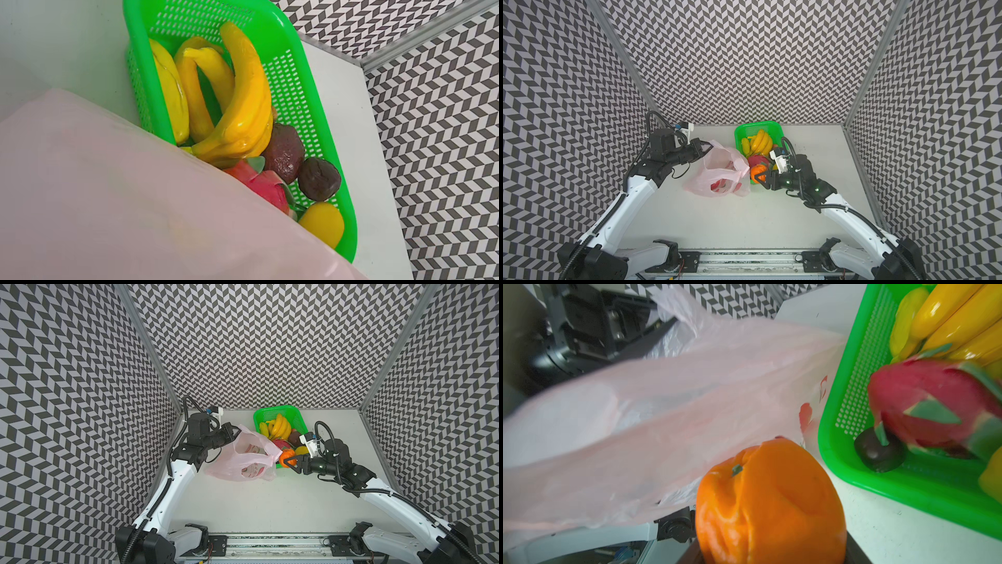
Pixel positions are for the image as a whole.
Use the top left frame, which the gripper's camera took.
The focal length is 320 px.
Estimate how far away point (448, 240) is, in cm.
76.9
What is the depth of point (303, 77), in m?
0.49
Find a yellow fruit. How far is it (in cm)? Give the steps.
Location: (323, 222)
Opposite edges: (308, 208), (343, 234)
Apparent size = √((343 − 308)² + (234 − 208)²) = 44 px
Real size ≈ 5.5 cm
Depth = focal length × real size ÷ apparent size = 320 × 5.5 ÷ 44 = 40.0 cm
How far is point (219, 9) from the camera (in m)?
0.43
